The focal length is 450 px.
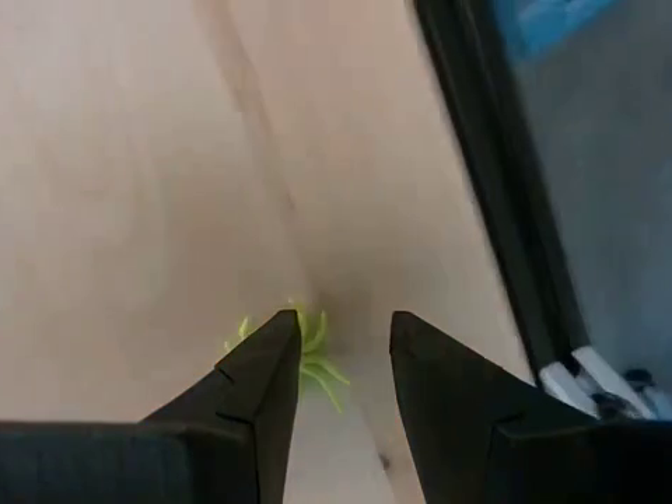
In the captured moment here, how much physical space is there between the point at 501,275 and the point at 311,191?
0.063 meters

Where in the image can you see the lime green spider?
(308, 350)

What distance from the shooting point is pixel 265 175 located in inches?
4.44

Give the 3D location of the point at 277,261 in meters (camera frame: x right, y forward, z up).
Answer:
(-0.015, 0.116, -0.002)

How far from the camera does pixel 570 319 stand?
145mm

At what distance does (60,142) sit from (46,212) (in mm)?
16

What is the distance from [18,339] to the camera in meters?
0.100

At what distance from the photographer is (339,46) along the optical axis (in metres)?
0.115

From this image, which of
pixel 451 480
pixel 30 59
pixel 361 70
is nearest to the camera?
pixel 451 480

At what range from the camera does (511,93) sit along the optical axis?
0.433ft

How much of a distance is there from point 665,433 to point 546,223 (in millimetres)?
111

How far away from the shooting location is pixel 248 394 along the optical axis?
6.4 cm

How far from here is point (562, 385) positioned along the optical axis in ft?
0.469

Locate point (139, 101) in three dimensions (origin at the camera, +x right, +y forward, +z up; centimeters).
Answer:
(-4.6, 10.3, 3.5)

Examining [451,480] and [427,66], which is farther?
[427,66]

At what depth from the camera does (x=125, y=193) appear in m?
0.104

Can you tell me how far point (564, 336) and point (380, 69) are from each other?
0.099 m

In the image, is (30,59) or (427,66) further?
(427,66)
